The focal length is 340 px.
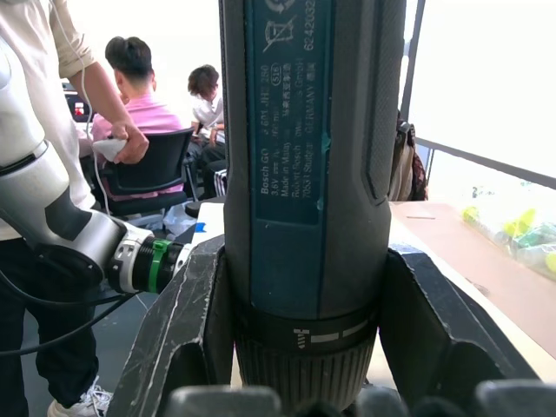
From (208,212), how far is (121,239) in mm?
426

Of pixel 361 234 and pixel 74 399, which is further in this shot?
pixel 74 399

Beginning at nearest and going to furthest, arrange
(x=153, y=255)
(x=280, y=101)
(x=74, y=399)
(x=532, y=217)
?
(x=280, y=101), (x=153, y=255), (x=532, y=217), (x=74, y=399)

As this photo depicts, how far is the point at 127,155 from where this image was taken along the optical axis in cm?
76.4

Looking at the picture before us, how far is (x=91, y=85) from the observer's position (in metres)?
0.783

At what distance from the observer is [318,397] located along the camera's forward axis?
0.079m

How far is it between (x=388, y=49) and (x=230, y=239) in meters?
0.048

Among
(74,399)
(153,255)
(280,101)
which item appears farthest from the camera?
(74,399)

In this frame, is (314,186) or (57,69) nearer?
(314,186)

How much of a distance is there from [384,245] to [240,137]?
1.49 inches

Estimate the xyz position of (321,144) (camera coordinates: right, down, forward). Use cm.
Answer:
(0.8, -1.1, 6.1)

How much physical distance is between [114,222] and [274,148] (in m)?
0.319

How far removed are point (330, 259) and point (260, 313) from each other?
0.021m

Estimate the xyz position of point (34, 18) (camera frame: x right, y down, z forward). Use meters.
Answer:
(-0.457, -0.356, 0.631)

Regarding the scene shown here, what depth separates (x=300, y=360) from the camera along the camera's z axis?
76 millimetres

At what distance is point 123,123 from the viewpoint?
2.587 feet

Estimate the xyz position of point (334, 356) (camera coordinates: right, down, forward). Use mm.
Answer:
(13, 33, 76)

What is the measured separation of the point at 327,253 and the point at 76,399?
1160mm

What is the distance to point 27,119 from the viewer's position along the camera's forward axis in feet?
0.853

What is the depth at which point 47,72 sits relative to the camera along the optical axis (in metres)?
0.678

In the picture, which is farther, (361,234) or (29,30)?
(29,30)

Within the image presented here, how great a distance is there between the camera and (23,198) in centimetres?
27.2

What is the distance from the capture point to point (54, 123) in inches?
27.82
